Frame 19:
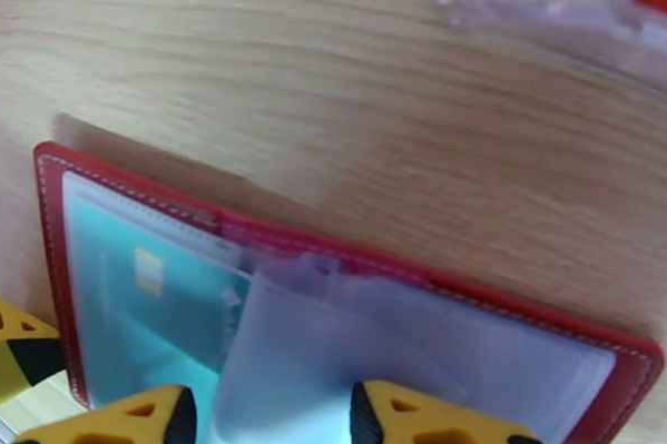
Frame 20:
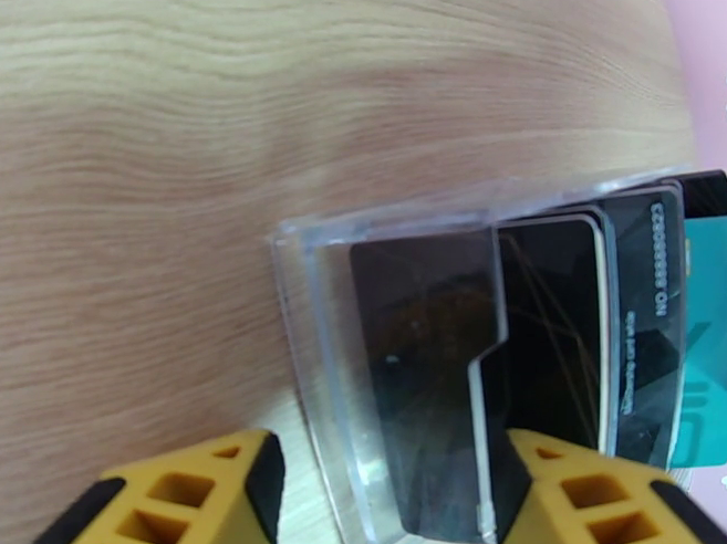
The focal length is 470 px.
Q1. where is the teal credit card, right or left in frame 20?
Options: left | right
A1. right

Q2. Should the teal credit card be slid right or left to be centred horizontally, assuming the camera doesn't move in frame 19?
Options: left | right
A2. right

